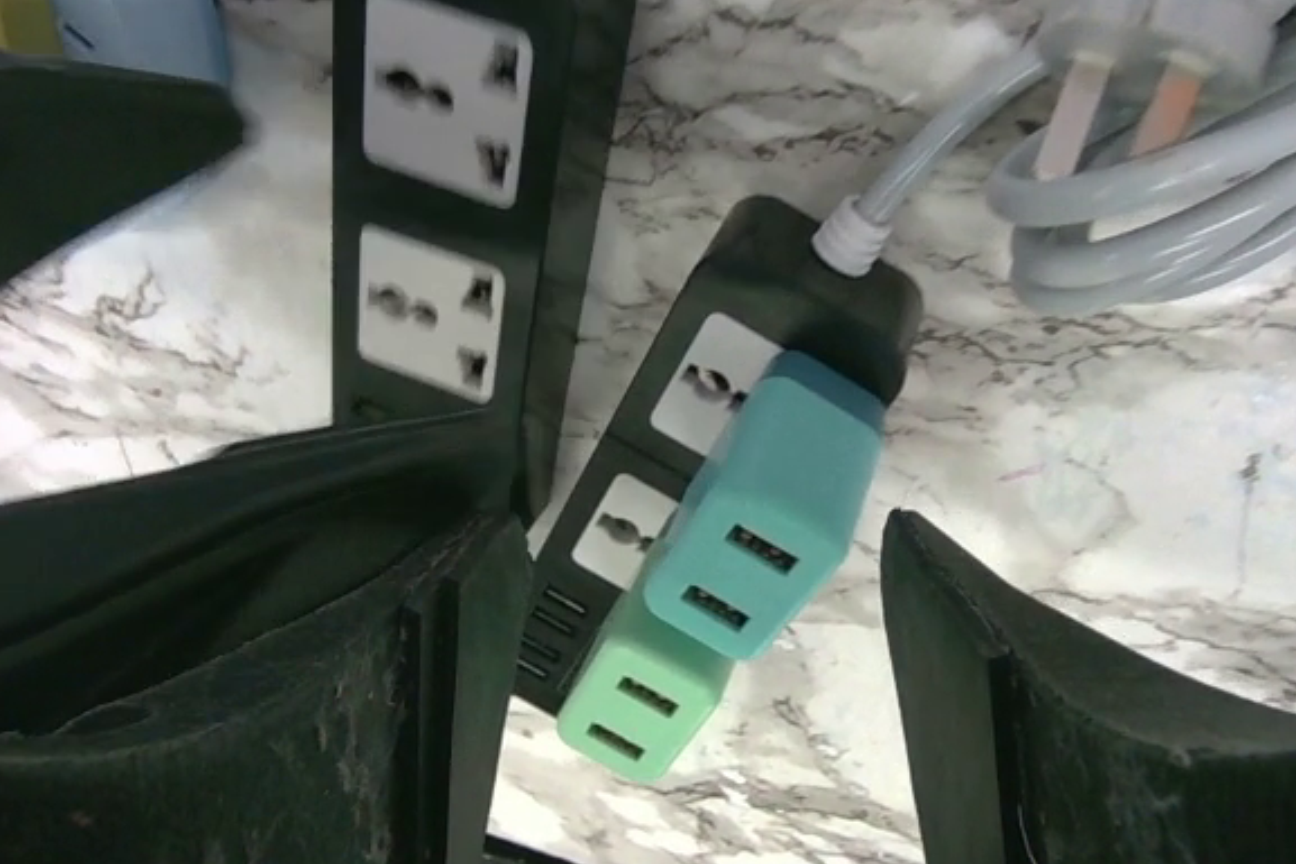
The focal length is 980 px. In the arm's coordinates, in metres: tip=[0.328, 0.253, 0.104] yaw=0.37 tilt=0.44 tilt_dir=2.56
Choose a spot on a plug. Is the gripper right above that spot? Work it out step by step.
Plug: pixel (758, 539)
Spot straight below the gripper: (730, 471)
Offset right in the image: about 0.005 m
Offset up in the image: about -0.013 m
Image right, in the arm's axes = (cos(yaw), sin(yaw)) = (cos(0.37), sin(0.37)) = (0.932, 0.362)
Image up, in the arm's axes = (-sin(yaw), cos(yaw)) = (-0.362, 0.932)
Move = offset right * image right + offset up * image up = 0.005 * (0.932, 0.362) + (-0.013) * (-0.362, 0.932) = (0.009, -0.010) m
Target = tip + move = (0.328, 0.253) + (0.009, -0.010) = (0.337, 0.243) m
Length of the move = sqrt(0.009^2 + (-0.010)^2) = 0.013 m
Lined up (within 0.02 m)? 0.013 < 0.02, so yes
